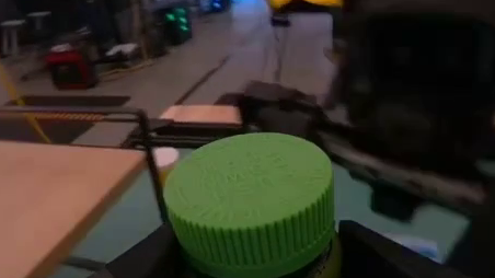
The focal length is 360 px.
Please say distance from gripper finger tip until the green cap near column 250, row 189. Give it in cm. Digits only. 3.4
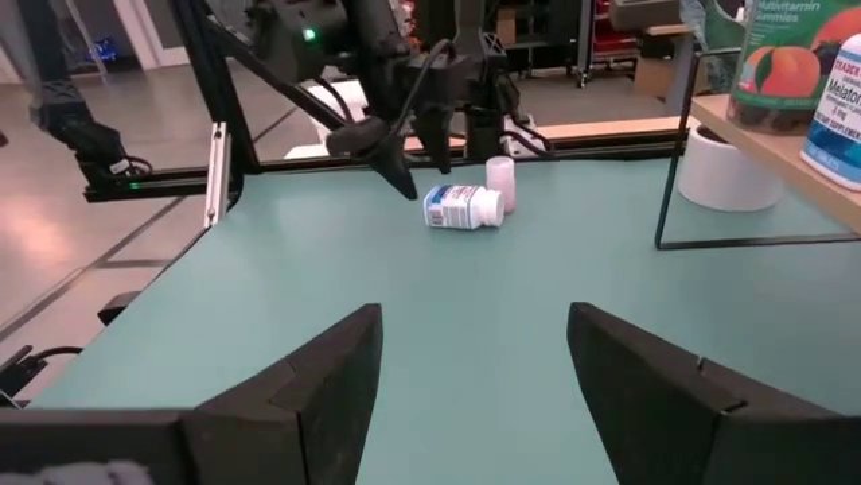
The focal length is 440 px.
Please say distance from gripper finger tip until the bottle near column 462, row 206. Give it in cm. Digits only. 36.9
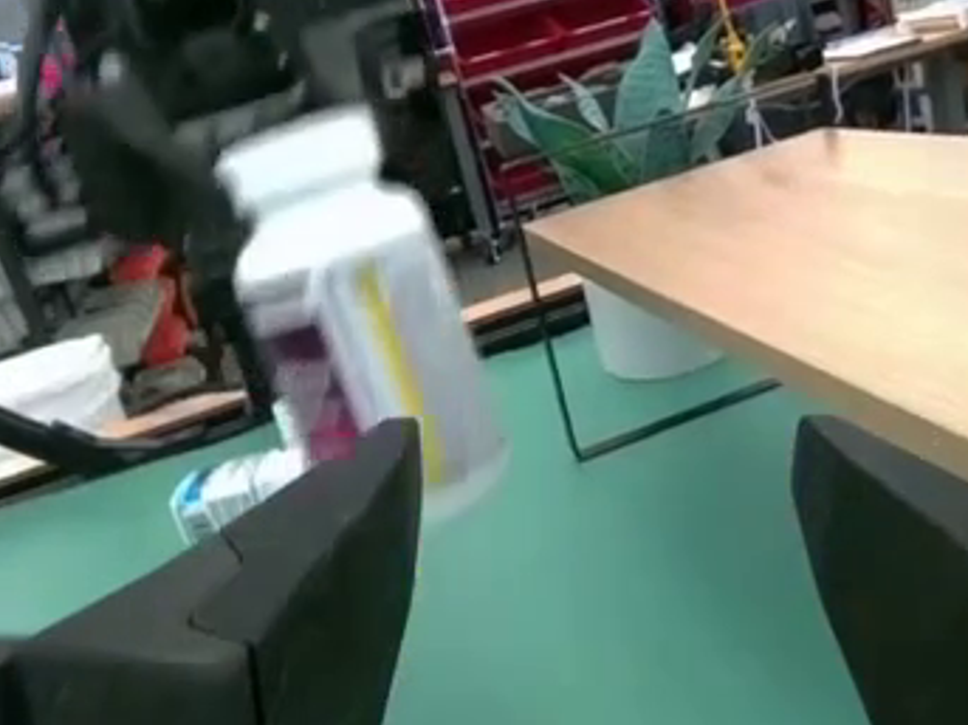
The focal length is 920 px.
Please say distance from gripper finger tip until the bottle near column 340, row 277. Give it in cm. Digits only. 17.9
